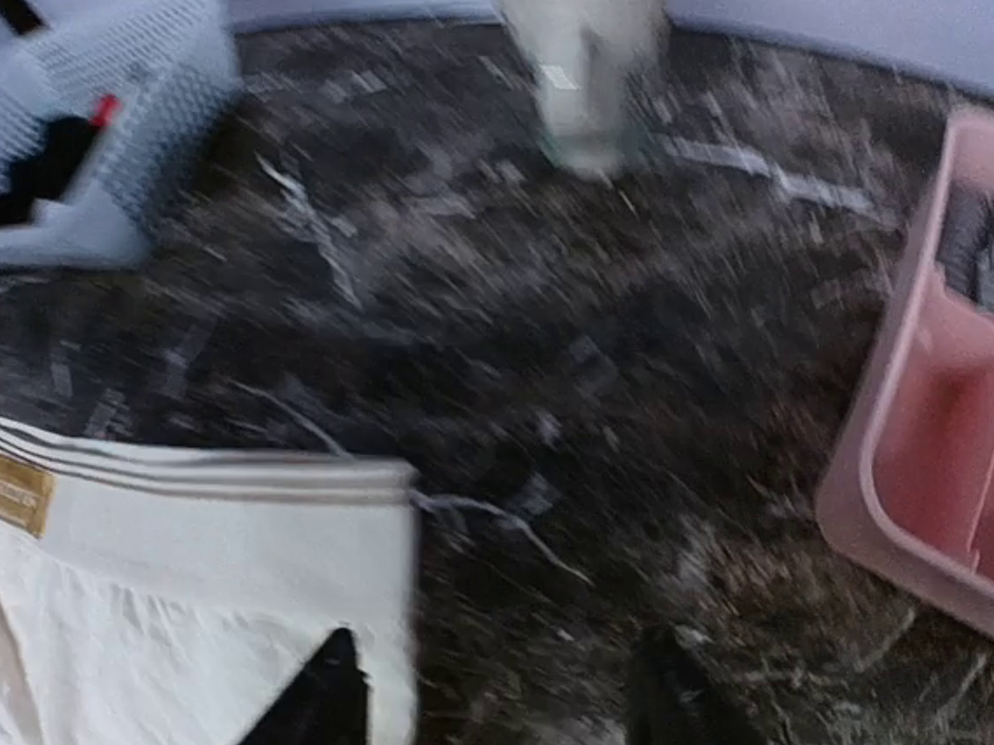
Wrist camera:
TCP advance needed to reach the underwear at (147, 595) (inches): 5.8
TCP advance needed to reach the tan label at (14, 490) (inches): 8.3
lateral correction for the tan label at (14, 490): left
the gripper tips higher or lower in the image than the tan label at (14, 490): lower
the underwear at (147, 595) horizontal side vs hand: left
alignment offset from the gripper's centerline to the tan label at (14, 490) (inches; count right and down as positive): (-14.0, 5.4)
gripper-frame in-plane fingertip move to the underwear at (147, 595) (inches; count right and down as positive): (-7.9, 6.1)
